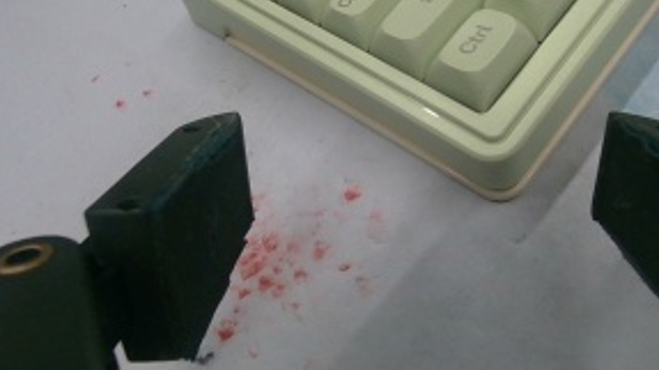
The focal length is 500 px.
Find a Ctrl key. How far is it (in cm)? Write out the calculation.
Pixel: (490, 47)
Endpoints: (450, 98), (511, 20)
Apparent span = √((511 - 450)² + (98 - 20)²) = 99 px
Actual span ≈ 2.2 cm
Distance from the camera = focal length · actual span / apparent span = 500 · 2.2 / 99 = 11.1 cm
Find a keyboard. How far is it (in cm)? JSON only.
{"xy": [448, 12], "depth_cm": 12.1}
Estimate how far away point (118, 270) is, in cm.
7.3
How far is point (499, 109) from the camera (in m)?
0.114
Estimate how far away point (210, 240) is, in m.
0.087
